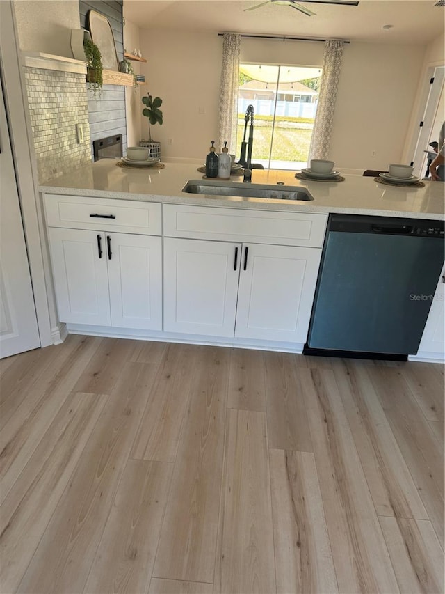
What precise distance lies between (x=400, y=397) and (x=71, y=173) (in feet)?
7.43

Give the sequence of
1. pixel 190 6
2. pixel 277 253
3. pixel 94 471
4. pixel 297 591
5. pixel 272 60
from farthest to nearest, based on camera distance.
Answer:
1. pixel 272 60
2. pixel 190 6
3. pixel 277 253
4. pixel 94 471
5. pixel 297 591

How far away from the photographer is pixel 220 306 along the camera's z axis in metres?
2.23

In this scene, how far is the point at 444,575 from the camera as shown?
1.26m

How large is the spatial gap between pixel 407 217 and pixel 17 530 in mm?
2102

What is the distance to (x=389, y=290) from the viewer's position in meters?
2.10

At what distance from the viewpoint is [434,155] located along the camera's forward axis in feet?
20.1

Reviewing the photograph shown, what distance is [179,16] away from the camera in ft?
20.4

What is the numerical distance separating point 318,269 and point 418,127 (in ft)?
21.3

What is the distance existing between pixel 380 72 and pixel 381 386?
23.2 ft

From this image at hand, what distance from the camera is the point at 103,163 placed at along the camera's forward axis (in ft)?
8.98

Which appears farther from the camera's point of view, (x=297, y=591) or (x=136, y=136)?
(x=136, y=136)

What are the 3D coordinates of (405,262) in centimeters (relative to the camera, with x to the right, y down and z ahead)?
(95, -18, 204)

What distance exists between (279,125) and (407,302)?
6.61m

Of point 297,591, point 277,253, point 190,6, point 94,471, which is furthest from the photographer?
point 190,6

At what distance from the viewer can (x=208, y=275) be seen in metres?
2.16

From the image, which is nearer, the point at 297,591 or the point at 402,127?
the point at 297,591

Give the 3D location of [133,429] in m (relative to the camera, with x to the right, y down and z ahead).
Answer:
(-0.40, 0.59, 1.75)

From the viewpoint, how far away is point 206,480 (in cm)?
153

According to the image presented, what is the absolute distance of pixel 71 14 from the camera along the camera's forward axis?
2.29 meters

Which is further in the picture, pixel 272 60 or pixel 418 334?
pixel 272 60

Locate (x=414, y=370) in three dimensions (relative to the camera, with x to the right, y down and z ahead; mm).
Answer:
(1132, 434, 2299)

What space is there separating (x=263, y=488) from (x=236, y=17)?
6882mm
